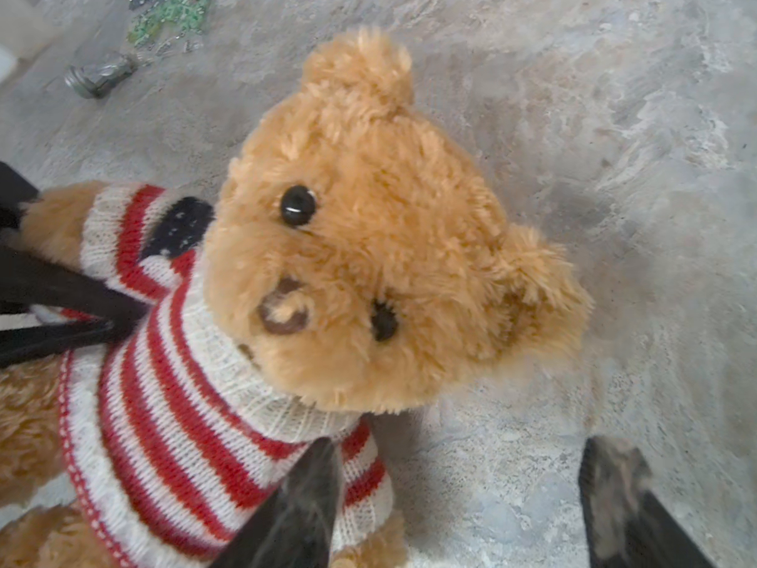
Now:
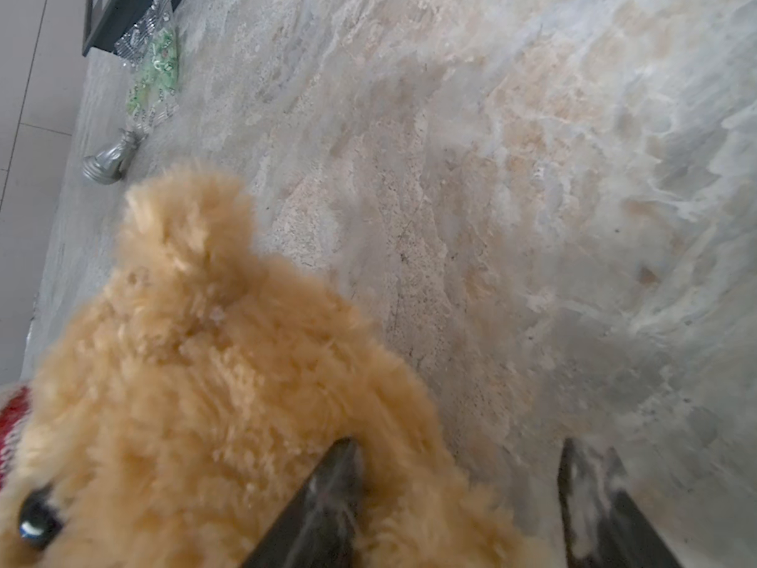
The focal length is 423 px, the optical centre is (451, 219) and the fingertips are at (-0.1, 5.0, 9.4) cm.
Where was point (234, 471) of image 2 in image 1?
[429, 186]
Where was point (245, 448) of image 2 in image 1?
[434, 174]
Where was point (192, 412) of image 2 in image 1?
[405, 151]
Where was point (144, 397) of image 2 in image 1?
[378, 139]
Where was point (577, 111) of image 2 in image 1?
[572, 85]
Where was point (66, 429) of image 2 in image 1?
[308, 157]
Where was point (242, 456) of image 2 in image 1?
[433, 178]
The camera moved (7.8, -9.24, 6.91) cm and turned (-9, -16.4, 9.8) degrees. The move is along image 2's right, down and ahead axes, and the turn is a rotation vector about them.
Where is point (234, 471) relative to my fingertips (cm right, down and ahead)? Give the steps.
In image 1: (429, 186)
Lens distortion: small
Without the rotation = (429, 186) rotated by (9, 16.4, -9.8) degrees = (541, 110)
Disparity in y = 110 - 471 = -361 px
Pixels from centre = 110 - 219 = -109 px
Depth = (focal length · move down - pixels from centre · move ahead) / disparity = (423 · (-9.24) - (-109) · 6.91) / (-361) = (-3908.52 - (-753.19)) / (-361) = -3155.33 / (-361) = 8.7 cm
Right of the camera ≈ -4.5 cm
Down from the camera ≈ 4.8 cm
From the fingertips = (right, down, depth) - fingertips = (-4.5, 4.8, 8.7) - (-0.1, 5.0, 9.4) = (-4.4, -0.2, -0.7) cm
Between the fingers? maybe
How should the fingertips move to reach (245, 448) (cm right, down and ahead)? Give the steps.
In image 1: (434, 174)
Lens distortion: small
Without the rotation = (434, 174) rotated by (9, 16.4, -9.8) degrees = (544, 96)
Disparity in y = 96 - 448 = -352 px
Pixels from centre = 96 - 219 = -123 px
Depth = (focal length · move down - pixels from centre · move ahead) / disparity = (423 · (-9.24) - (-123) · 6.91) / (-352) = (-3908.52 - (-849.93)) / (-352) = -3058.59 / (-352) = 8.7 cm
Right of the camera ≈ -4.2 cm
Down from the camera ≈ 4.3 cm
From the fingertips = (right, down, depth) - fingertips = (-4.2, 4.3, 8.7) - (-0.1, 5.0, 9.4) = (-4.1, -0.7, -0.7) cm
Between the fingers? maybe
